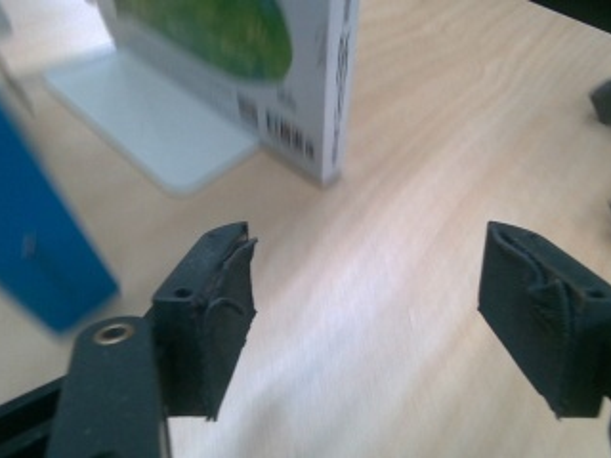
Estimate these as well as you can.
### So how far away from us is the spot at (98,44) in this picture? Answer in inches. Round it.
11

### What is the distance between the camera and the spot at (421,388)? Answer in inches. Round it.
6

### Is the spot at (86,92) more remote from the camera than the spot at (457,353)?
yes

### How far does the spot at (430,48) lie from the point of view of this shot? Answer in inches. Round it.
11

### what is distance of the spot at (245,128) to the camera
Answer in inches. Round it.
9

